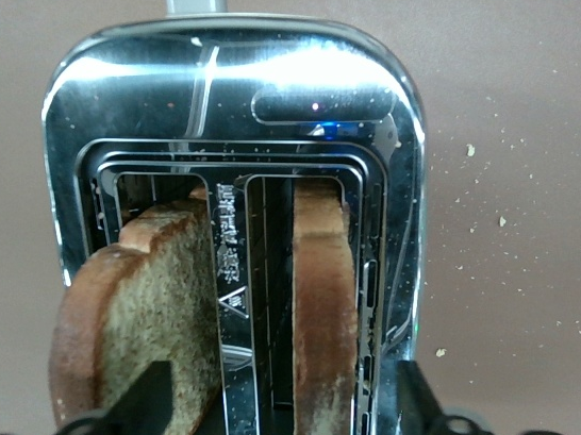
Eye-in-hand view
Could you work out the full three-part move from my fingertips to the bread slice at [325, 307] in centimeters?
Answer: right by 1.4 centimetres, up by 4.1 centimetres, back by 4.6 centimetres
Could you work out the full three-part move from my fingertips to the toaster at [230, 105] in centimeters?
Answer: left by 1.8 centimetres, up by 10.2 centimetres, back by 1.2 centimetres
